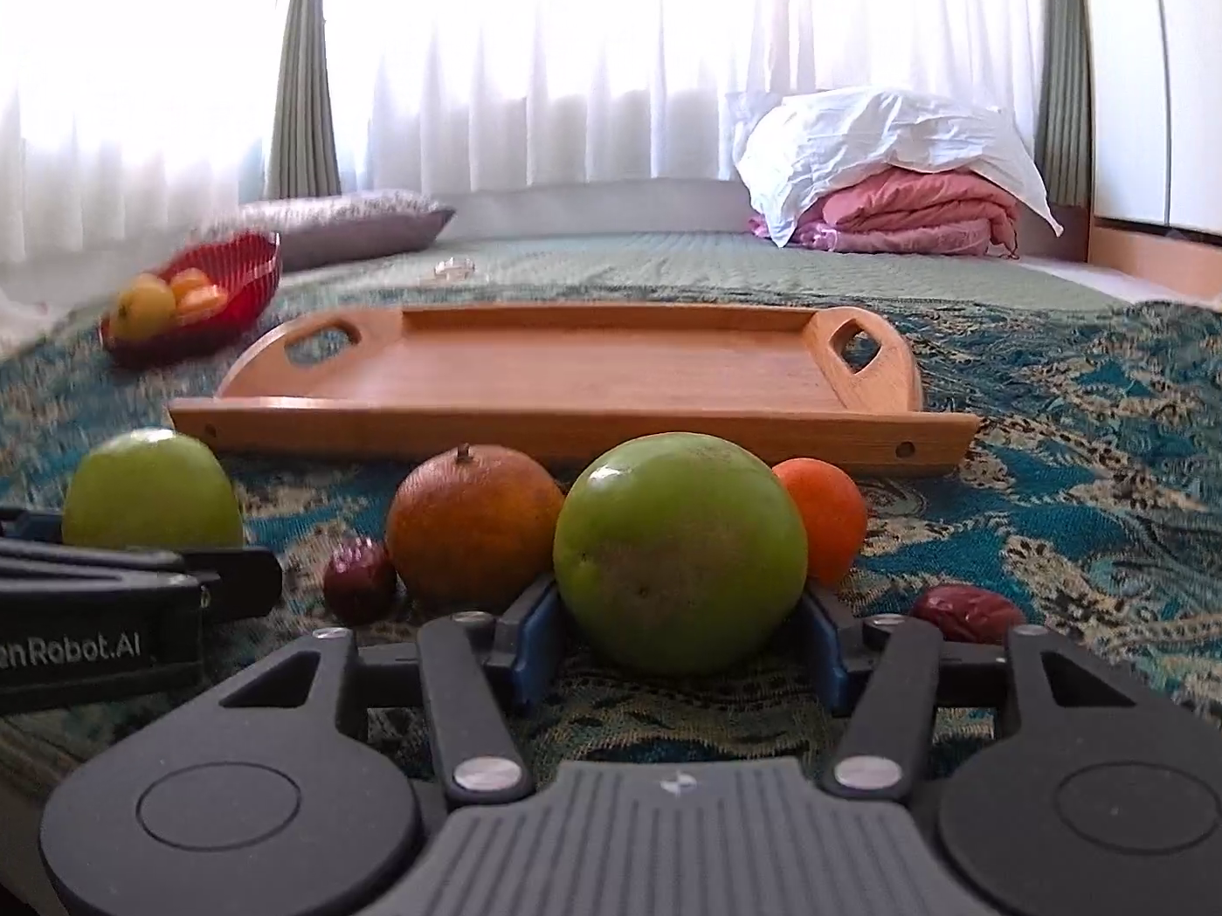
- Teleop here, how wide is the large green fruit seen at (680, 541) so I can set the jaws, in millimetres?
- It's about 48 millimetres across.
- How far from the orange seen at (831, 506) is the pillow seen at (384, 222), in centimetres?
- Estimated: 145 centimetres.
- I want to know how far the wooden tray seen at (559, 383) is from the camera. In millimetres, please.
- Depth: 348 millimetres.
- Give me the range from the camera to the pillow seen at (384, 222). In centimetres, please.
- That's 133 centimetres.
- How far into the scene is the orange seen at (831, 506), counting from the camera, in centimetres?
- Roughly 16 centimetres from the viewpoint.
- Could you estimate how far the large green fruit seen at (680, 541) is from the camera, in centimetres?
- The depth is 11 centimetres.
